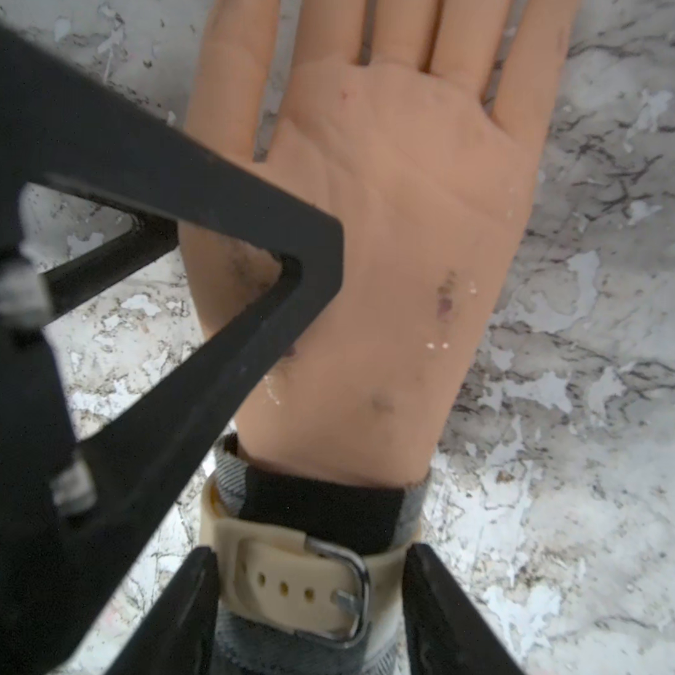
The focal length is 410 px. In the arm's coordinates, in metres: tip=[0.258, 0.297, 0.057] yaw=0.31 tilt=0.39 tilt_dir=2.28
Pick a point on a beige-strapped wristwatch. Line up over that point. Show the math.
Beige-strapped wristwatch: pixel (285, 588)
Going straight down, the gripper lands at: (302, 573)
Error right in the image ≈ -0.002 m
Error up in the image ≈ 0.000 m
Image right, in the arm's axes = (cos(yaw), sin(yaw)) = (cos(0.31), sin(0.31)) = (0.952, 0.305)
Image up, in the arm's axes = (-sin(yaw), cos(yaw)) = (-0.305, 0.952)
Move = error right × image right + error up × image up = -0.002 × (0.952, 0.305) + 0.000 × (-0.305, 0.952) = (-0.002, -0.001) m
Target = tip + move = (0.258, 0.297) + (-0.002, -0.001) = (0.256, 0.296) m
Length of the move = √((-0.002)² + (-0.001)²) = 0.002 m
Lined up before moving (within 0.02 m)? 0.002 < 0.02, so yes
